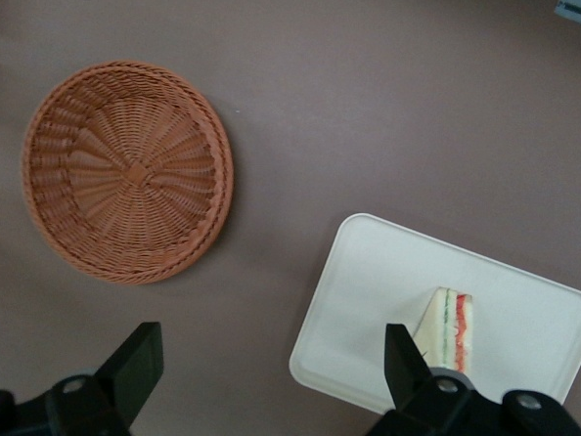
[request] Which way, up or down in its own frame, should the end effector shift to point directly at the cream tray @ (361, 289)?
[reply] Down.
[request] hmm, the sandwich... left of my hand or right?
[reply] Right.
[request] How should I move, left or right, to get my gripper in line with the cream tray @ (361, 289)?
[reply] Right.
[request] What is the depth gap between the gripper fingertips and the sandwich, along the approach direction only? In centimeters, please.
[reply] About 31.6 centimeters.
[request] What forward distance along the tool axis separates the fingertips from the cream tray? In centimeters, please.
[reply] About 35.6 centimeters.
